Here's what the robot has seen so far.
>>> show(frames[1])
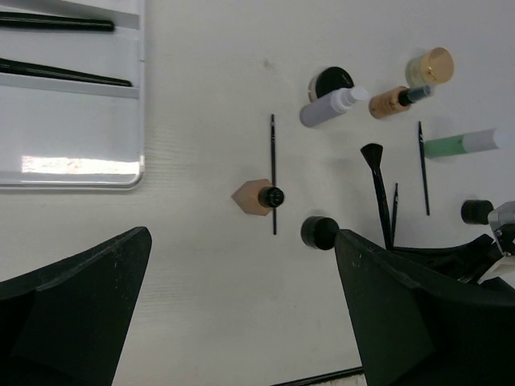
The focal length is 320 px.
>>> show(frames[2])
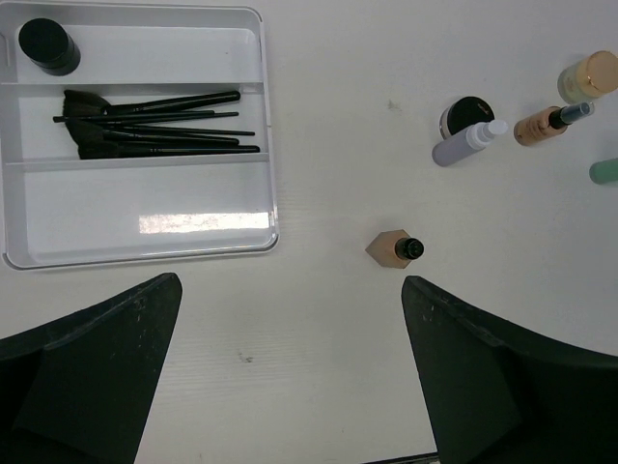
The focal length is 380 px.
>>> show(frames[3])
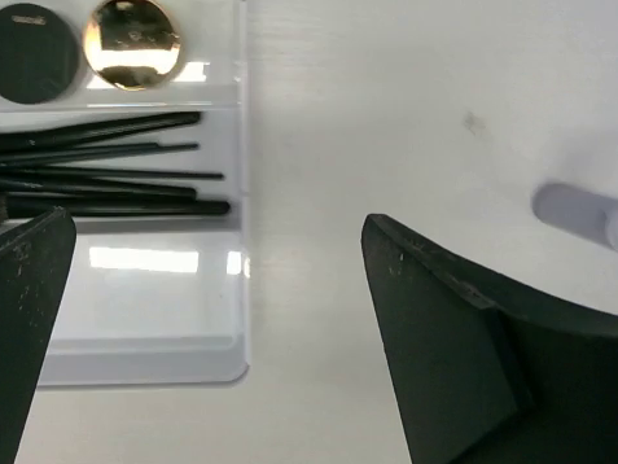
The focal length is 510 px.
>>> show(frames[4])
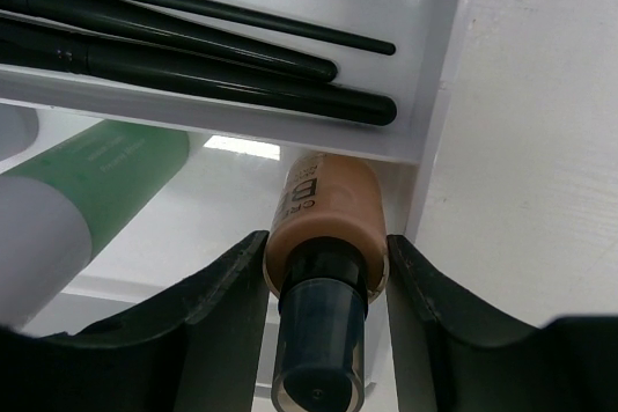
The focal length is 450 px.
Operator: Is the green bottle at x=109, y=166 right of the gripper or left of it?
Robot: left
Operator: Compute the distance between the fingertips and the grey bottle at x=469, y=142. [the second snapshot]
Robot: 34.4 cm
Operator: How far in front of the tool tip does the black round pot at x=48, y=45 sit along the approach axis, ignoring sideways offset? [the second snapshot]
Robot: 30.9 cm
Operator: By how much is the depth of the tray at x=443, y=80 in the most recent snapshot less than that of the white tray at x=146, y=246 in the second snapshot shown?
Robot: 25.8 cm
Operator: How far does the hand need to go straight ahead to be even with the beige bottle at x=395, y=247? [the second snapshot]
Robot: 15.9 cm
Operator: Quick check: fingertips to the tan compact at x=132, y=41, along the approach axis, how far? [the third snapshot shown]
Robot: 16.0 cm
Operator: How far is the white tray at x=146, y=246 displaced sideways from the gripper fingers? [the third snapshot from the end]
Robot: 17.1 cm left
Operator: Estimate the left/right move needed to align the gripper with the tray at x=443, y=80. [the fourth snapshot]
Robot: 3.9 cm right
